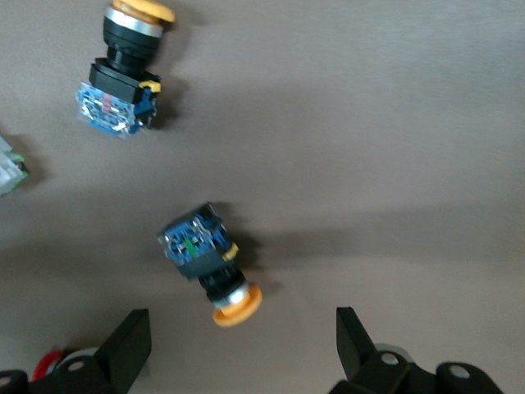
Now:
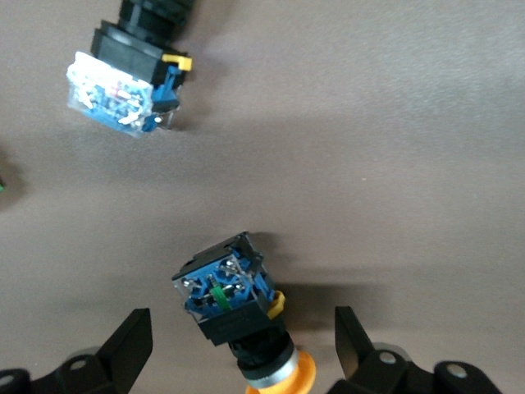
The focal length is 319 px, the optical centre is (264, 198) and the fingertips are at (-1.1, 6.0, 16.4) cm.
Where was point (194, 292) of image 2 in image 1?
[172, 245]
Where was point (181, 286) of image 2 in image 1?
[163, 241]
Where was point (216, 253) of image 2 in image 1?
[186, 217]
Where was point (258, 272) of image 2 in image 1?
[217, 230]
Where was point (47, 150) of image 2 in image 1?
[60, 146]
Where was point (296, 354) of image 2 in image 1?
[248, 286]
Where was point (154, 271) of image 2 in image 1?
[144, 231]
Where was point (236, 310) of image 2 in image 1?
[201, 256]
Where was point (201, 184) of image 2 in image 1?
[175, 168]
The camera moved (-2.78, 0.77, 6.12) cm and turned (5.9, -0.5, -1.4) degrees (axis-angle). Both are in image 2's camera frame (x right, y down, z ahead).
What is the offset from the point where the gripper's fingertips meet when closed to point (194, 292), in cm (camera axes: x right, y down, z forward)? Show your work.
In image 1: (172, 245)
Lens distortion: small
Corrected for the turn = (172, 245) rotated by (-5.9, 0.5, 1.4) degrees = (172, 277)
Parallax in x = 172 - 194 = -22 px
Pixels from centre = 172 - 264 = -92 px
Depth = (focal length · move right - pixels from centre · move ahead) / parallax = (319 · (-2.78) - (-92) · 6.12) / (-22) = (-886.82 - (-563.04)) / (-22) = -323.78 / (-22) = 14.7 cm
Right of the camera = (x - centre x) · depth / focal length = (194 - 264) · 14.7 / 319 = -3.2 cm
Down from the camera = (y - centre y) · depth / focal length = (292 - 198) · 14.7 / 319 = 4.3 cm
Offset = (right, down, depth) - fingertips = (-3.2, 4.3, 14.7) - (-1.1, 6.0, 16.4) = (-2.1, -1.7, -1.7) cm
Between the fingers? no
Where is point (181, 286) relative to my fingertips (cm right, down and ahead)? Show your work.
In image 1: (163, 241)
Lens distortion: small
Corrected for the turn = (163, 241) rotated by (-5.9, 0.5, 1.4) degrees = (163, 272)
Parallax in x = 163 - 181 = -18 px
Pixels from centre = 163 - 264 = -101 px
Depth = (focal length · move right - pixels from centre · move ahead) / parallax = (319 · (-2.78) - (-101) · 6.12) / (-18) = (-886.82 - (-618.12)) / (-18) = -268.7 / (-18) = 14.9 cm
Right of the camera = (x - centre x) · depth / focal length = (181 - 264) · 14.9 / 319 = -3.9 cm
Down from the camera = (y - centre y) · depth / focal length = (286 - 198) · 14.9 / 319 = 4.1 cm
Offset = (right, down, depth) - fingertips = (-3.9, 4.1, 14.9) - (-1.1, 6.0, 16.4) = (-2.8, -1.9, -1.5) cm
Between the fingers? no
